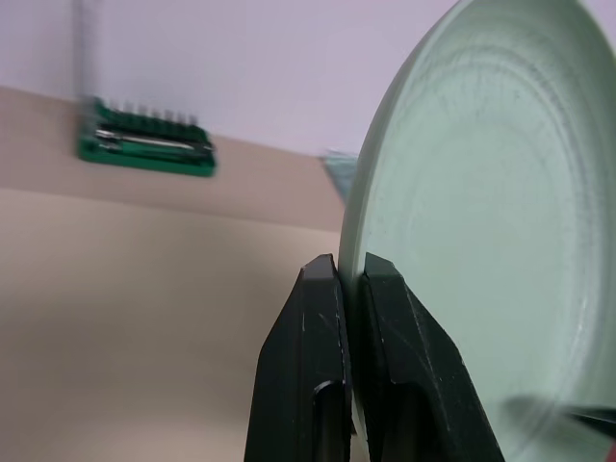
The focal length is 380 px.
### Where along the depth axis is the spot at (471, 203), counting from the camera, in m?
Approximately 0.139m.

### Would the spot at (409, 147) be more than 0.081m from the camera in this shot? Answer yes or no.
yes

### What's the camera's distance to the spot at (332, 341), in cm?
Its depth is about 6.5cm.

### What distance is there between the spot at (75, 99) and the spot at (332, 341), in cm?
About 53.7cm, straight-line.

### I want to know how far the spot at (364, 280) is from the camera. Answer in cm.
Maybe 7.9cm.

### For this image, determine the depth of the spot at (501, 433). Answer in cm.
The spot at (501, 433) sits about 15.4cm away.

